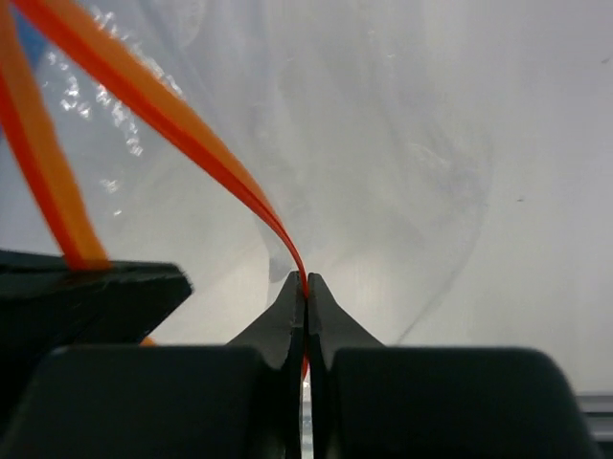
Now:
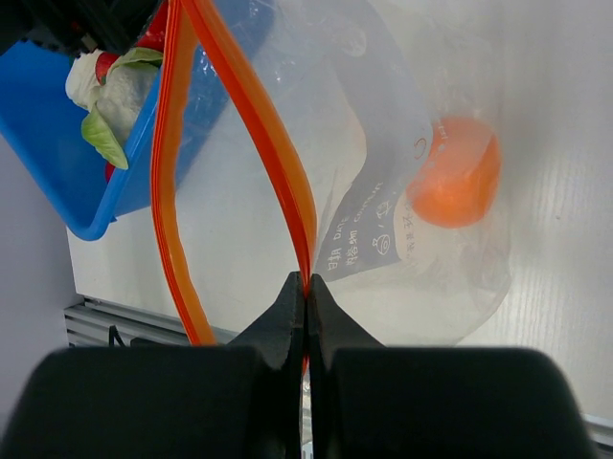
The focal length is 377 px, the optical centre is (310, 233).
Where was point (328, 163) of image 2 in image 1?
[155, 188]
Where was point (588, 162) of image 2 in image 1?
[403, 173]
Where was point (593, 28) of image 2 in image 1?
[390, 54]
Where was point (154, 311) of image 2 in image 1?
out of view
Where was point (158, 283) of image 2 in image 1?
out of view
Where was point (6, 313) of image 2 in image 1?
out of view
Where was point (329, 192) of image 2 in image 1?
[160, 221]
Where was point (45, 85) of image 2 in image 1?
out of view
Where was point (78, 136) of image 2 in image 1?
out of view
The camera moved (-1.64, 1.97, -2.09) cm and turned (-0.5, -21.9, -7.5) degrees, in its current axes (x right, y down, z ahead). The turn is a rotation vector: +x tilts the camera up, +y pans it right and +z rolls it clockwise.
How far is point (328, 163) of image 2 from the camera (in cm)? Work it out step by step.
Match in image 1: (155, 188)
Lens distortion: small
Corrected for the turn = (155, 188) rotated by (0.5, 21.9, 7.5) degrees = (313, 179)
Parallax in y = 179 - 163 = 16 px
Pixels from centre = 179 - 233 = -54 px
Depth = (focal length * move down - pixels from centre * move ahead) / parallax = (377 * 1.97 - (-54) * (-2.09)) / 16 = (742.69 - 112.86) / 16 = 629.83 / 16 = 39.4 cm
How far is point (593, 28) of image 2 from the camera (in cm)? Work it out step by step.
Match in image 1: (390, 54)
Lens distortion: small
Corrected for the turn = (390, 54) rotated by (0.5, 21.9, 7.5) degrees = (594, 40)
Parallax in y = 40 - 28 = 12 px
Pixels from centre = 40 - 233 = -193 px
Depth = (focal length * move down - pixels from centre * move ahead) / parallax = (377 * 1.97 - (-193) * (-2.09)) / 12 = (742.69 - 403.37) / 12 = 339.32 / 12 = 28.3 cm
